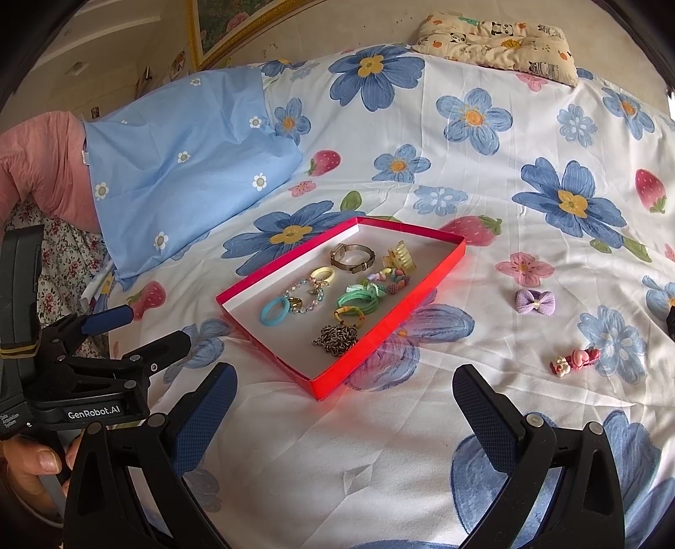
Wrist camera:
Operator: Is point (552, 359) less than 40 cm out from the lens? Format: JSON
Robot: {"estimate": true}
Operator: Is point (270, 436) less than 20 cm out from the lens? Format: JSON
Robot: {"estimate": true}
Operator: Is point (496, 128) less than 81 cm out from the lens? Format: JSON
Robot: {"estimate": true}
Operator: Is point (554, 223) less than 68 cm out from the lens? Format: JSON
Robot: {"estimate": true}
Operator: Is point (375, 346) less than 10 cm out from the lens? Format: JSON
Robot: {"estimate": false}
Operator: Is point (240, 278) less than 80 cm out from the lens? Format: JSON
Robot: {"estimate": true}
